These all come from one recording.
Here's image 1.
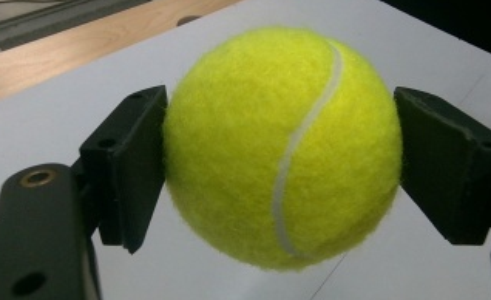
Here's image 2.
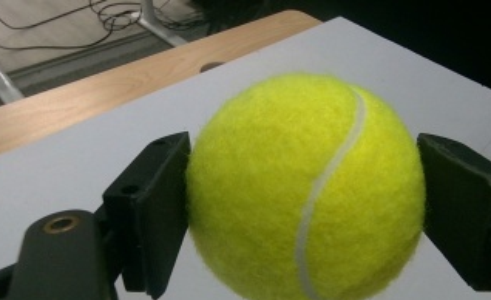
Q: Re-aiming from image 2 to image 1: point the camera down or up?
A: down
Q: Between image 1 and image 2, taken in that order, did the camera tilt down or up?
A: up
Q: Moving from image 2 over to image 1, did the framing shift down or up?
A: down
